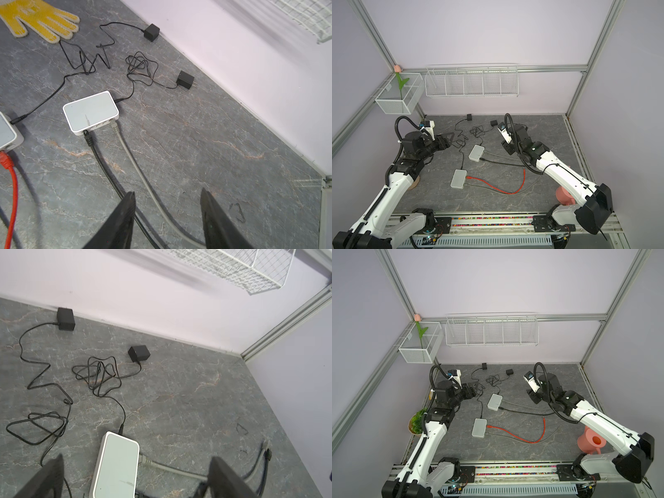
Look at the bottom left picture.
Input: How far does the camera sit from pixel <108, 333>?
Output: 51.9 cm.
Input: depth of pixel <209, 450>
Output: 51.5 cm.
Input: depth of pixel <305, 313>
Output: 80.9 cm.
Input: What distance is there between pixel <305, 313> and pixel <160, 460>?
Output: 74.7 cm.
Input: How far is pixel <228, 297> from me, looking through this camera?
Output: 66.5 cm.
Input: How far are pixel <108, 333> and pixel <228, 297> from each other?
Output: 40.8 cm.
